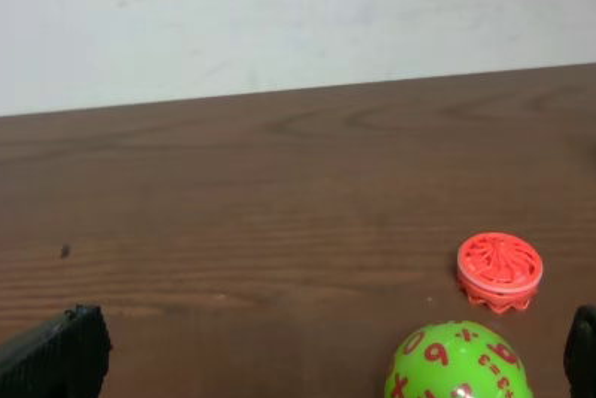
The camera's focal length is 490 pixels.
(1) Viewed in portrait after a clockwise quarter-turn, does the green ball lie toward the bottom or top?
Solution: bottom
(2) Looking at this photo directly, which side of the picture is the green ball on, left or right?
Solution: right
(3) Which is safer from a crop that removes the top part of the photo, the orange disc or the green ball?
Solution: the green ball
